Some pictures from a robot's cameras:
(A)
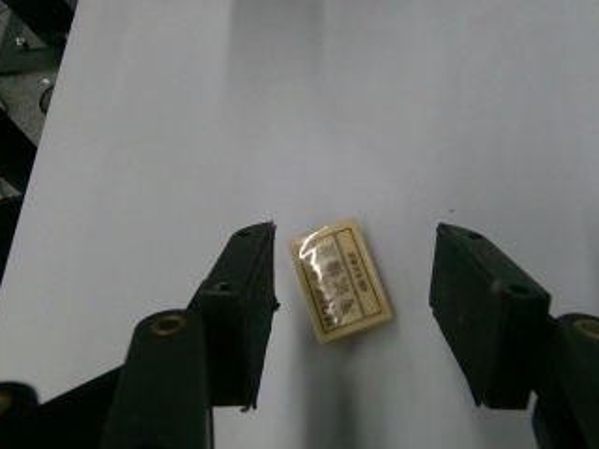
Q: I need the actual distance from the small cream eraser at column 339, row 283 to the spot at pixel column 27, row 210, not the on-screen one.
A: 12.7 cm
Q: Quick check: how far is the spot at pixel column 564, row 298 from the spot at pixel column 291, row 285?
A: 8.4 cm
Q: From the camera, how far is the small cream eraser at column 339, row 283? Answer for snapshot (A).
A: 11.9 cm
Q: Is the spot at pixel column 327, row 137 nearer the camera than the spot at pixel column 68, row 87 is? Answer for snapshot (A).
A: yes
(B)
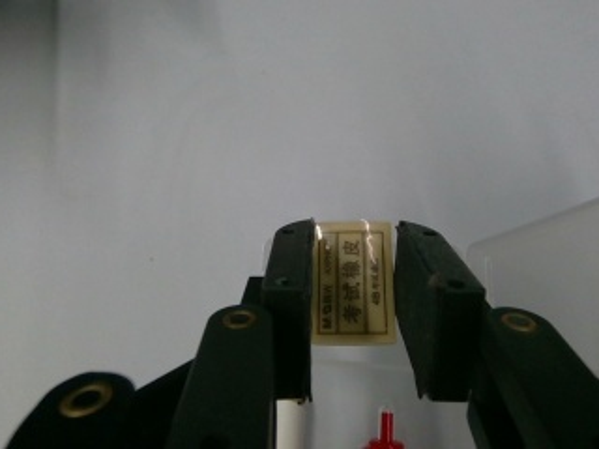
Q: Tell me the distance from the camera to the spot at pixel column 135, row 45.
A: 22.1 cm
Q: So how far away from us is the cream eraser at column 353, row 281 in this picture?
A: 8.8 cm
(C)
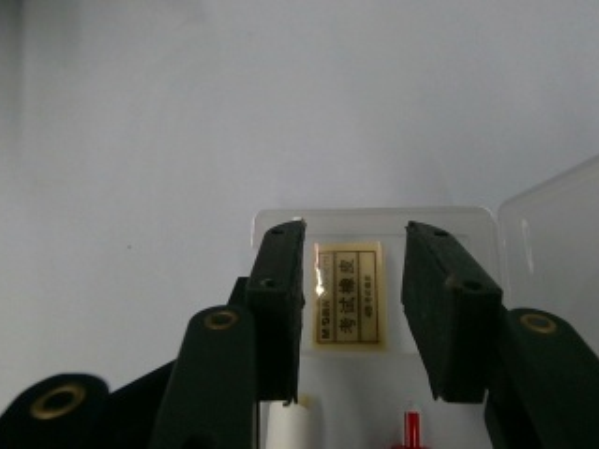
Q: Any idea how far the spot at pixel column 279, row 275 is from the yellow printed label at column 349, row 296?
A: 4.7 cm
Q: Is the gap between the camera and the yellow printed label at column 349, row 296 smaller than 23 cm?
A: yes
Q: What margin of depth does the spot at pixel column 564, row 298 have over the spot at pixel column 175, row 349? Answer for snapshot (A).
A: 5.7 cm
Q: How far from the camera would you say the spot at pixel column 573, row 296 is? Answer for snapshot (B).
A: 15.0 cm
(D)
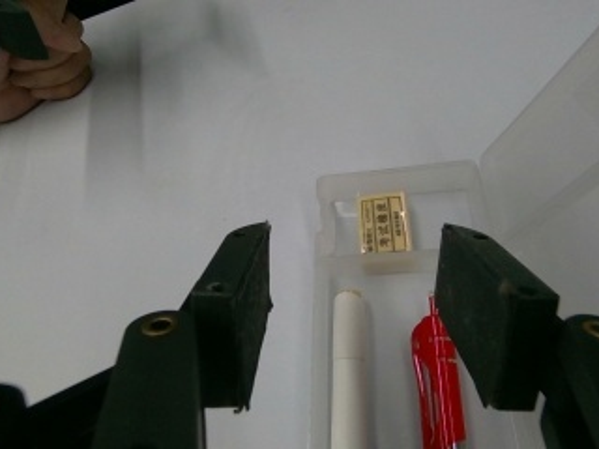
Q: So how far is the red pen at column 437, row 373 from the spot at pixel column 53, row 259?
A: 21.1 cm
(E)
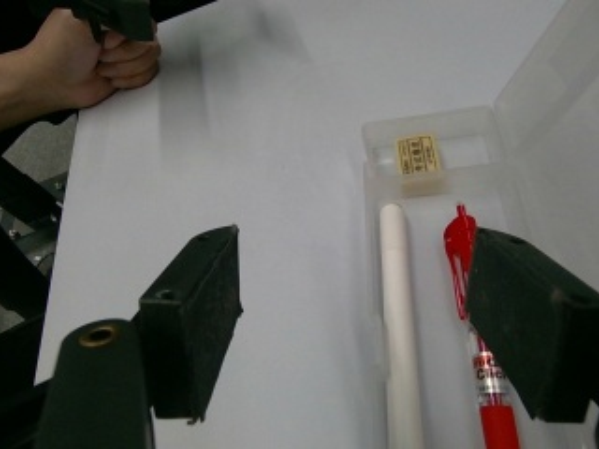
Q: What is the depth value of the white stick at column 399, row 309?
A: 18.0 cm
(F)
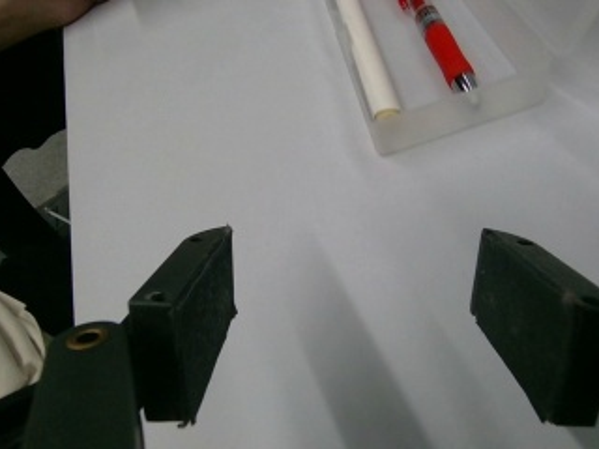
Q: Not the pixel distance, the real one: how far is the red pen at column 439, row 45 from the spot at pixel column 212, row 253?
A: 15.3 cm
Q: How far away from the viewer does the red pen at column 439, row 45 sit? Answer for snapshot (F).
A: 18.2 cm
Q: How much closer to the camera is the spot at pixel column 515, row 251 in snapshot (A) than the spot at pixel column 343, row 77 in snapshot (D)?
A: 12.5 cm
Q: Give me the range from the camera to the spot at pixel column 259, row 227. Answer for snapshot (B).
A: 17.6 cm
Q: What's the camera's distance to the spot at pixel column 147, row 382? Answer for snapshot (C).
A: 6.6 cm
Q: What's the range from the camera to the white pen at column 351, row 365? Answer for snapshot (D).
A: 15.4 cm
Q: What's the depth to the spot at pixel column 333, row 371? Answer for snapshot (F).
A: 13.0 cm
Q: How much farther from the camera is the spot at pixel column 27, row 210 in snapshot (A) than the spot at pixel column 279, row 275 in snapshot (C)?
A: 8.3 cm
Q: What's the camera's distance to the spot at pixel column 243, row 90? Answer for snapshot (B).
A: 20.2 cm
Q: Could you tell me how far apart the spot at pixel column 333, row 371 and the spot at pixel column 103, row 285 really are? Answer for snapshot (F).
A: 11.9 cm
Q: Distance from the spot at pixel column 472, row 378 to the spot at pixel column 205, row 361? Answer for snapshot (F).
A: 7.9 cm
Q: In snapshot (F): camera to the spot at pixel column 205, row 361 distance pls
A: 8.0 cm
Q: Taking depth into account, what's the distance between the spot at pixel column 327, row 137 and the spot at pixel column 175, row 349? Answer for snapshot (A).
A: 10.6 cm
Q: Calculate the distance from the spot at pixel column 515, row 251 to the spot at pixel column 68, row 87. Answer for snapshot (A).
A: 19.0 cm
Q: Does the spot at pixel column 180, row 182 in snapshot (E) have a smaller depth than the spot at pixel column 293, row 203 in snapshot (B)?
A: no
